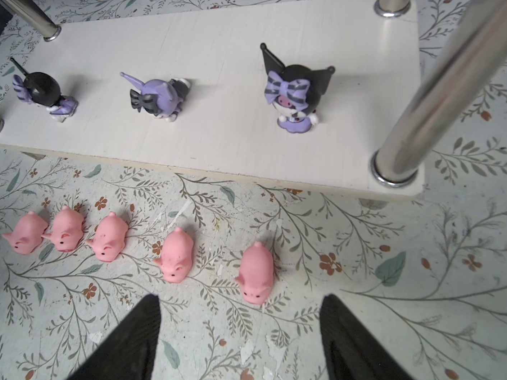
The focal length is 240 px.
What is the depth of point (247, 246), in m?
0.246
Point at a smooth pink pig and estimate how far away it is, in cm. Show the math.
Position in the image: (107, 244)
Edge pixels: (97, 228), (122, 249)
Size in pixels = √((122 - 97)² + (249 - 228)²) = 33 px
True size ≈ 3.4 cm
Depth = focal length × true size / size in pixels = 240 × 3.4 / 33 = 24.7 cm
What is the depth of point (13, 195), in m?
0.355
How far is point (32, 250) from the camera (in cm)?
30.5
